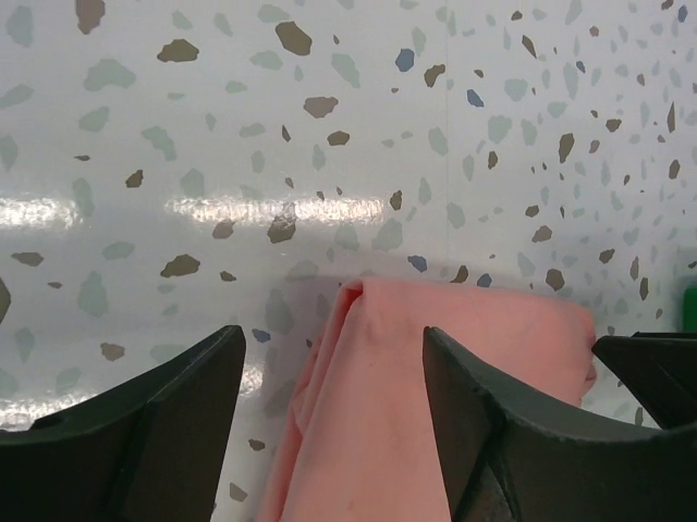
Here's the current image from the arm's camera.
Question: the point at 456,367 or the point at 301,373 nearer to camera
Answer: The point at 456,367.

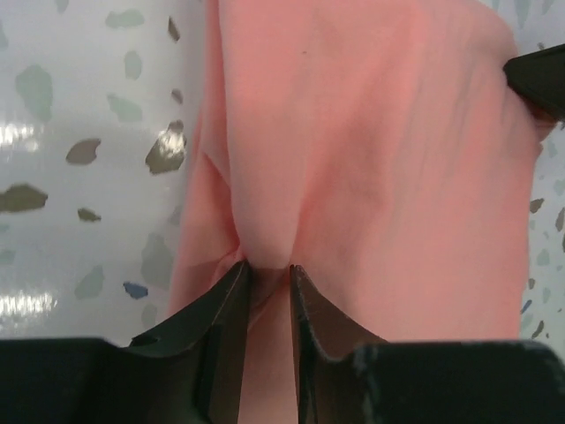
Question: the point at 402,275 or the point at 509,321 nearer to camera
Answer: The point at 402,275.

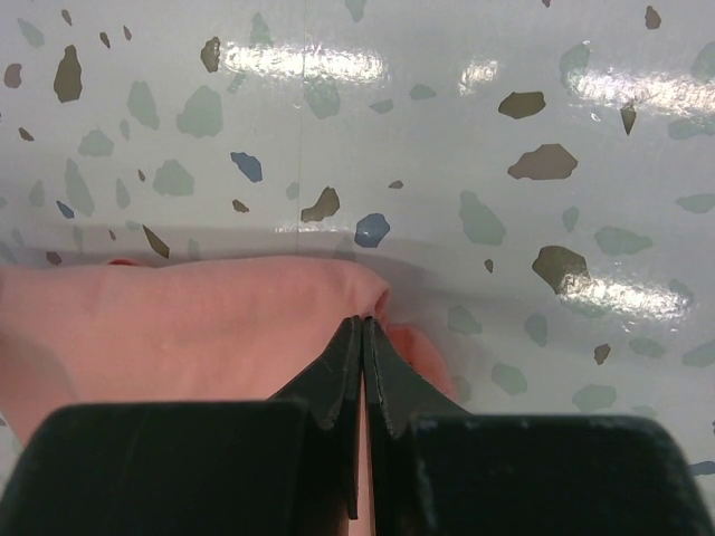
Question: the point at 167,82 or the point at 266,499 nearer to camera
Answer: The point at 266,499.

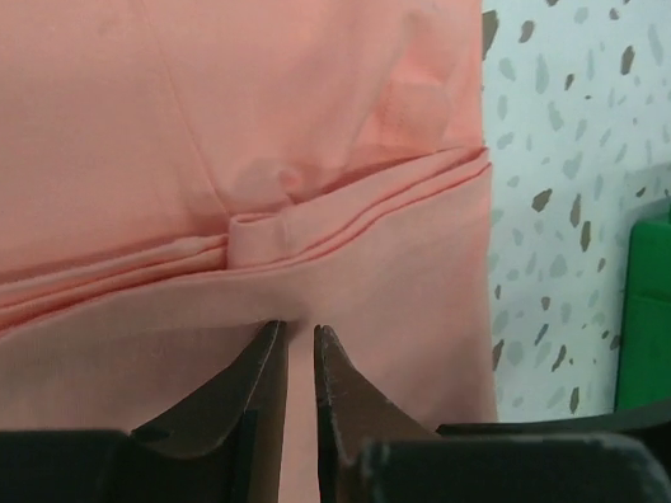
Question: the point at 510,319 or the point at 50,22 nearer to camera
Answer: The point at 50,22.

